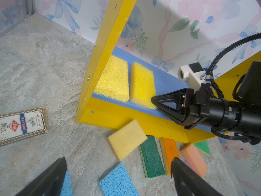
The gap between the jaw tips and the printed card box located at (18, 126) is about 10.1 inches.
